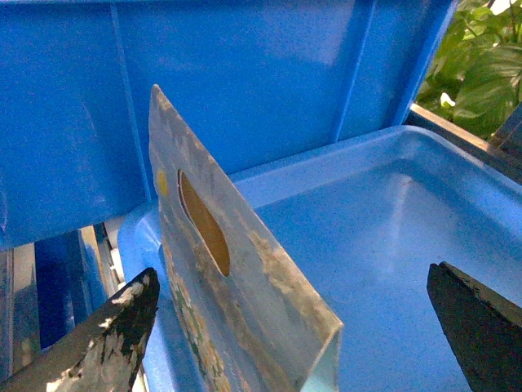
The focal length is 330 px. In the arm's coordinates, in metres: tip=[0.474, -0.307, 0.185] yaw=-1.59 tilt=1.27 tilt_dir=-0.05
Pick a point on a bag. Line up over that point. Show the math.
Bag: at (245, 278)
Where the gripper would land: (262, 385)
Error right in the image ≈ -0.016 m
Error up in the image ≈ -0.005 m, after correcting for the viewing angle (in raw pixels, the point is above the landing spot)
Image right, in the arm's axes = (cos(yaw), sin(yaw)) = (cos(-1.59), sin(-1.59)) = (-0.019, -1.000)
Image up, in the arm's axes = (-sin(yaw), cos(yaw)) = (1.000, -0.019)
Move = error right × image right + error up × image up = -0.016 × (-0.019, -1.000) + (-0.005) × (1.000, -0.019) = (-0.005, 0.016) m
Target = tip + move = (0.474, -0.307) + (-0.005, 0.016) = (0.469, -0.291) m
Distance to move = √((-0.005)² + 0.016²) = 0.017 m
Already lined up (within 0.02 m)? 0.017 < 0.02, so yes
